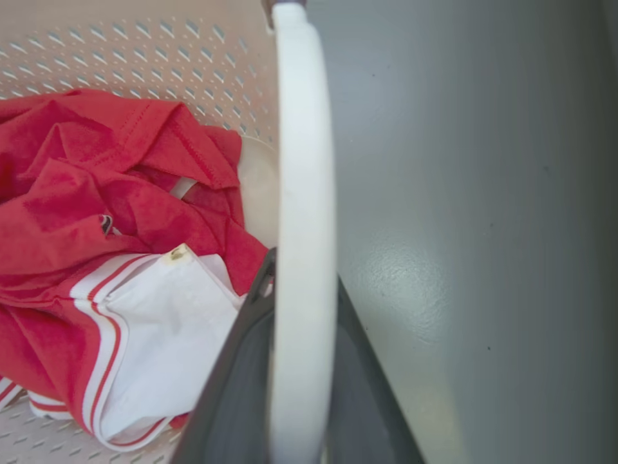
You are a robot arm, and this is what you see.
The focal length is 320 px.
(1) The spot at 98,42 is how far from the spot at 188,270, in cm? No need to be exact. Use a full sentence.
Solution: The 3D distance between the spot at 188,270 and the spot at 98,42 comes to 12 cm.
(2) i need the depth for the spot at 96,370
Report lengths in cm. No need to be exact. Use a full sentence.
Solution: From where the picture was taken, the spot at 96,370 is about 14 cm away.
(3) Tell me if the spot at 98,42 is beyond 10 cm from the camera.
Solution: Yes
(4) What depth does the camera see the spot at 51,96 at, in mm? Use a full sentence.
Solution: Measured from the camera, the spot at 51,96 is 154 mm away.
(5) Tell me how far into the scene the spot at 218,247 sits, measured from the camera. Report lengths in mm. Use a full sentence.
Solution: Measured from the camera, the spot at 218,247 is 188 mm away.
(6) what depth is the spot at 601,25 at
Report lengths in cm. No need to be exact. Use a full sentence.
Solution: The estimated depth of the spot at 601,25 from the camera is 19 cm.
